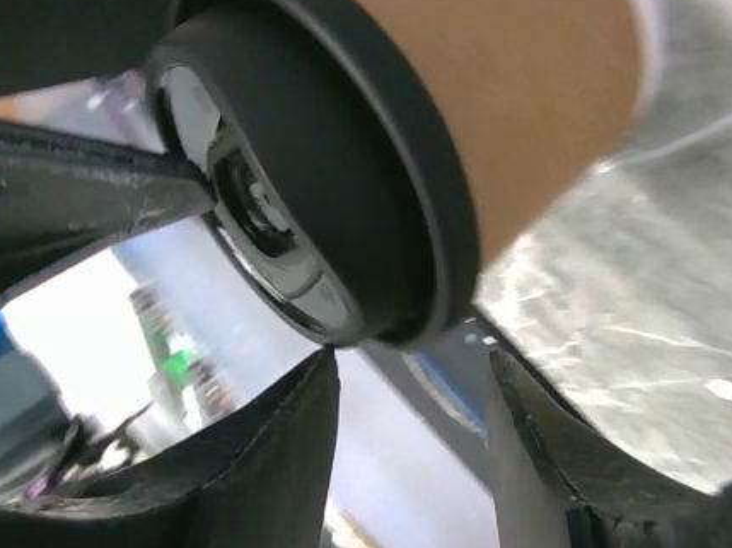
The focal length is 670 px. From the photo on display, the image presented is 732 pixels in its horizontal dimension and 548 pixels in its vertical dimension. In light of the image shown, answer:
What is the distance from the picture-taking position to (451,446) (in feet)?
1.252

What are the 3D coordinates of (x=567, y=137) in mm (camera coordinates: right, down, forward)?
(42, -28, 137)

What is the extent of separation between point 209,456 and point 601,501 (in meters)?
0.050

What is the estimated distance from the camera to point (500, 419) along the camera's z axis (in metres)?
0.114

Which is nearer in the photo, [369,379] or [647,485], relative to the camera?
[647,485]

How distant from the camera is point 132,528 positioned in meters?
0.053

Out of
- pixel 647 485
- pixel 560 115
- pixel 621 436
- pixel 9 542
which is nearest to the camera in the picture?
pixel 9 542

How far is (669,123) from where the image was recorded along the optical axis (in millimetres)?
172

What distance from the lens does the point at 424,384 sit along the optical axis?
36.6 centimetres

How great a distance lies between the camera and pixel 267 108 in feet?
0.368

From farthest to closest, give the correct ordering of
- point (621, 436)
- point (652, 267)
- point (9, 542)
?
point (621, 436), point (652, 267), point (9, 542)

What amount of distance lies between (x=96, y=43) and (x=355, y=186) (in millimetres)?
105

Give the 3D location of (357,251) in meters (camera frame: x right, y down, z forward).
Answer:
(-0.001, -0.004, 0.115)

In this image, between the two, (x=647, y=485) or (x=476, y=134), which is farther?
(x=476, y=134)

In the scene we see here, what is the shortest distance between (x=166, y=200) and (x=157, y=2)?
2.20 inches

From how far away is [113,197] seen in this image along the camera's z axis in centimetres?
14.7

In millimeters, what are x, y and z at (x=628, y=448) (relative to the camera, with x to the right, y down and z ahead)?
(106, 70, 260)

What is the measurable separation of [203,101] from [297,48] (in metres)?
0.023

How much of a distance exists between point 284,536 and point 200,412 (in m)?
0.840

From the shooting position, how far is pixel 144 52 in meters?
0.184

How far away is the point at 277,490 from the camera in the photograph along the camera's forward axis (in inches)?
3.79

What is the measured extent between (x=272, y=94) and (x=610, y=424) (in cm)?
20.9

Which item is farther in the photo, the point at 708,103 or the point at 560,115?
the point at 708,103
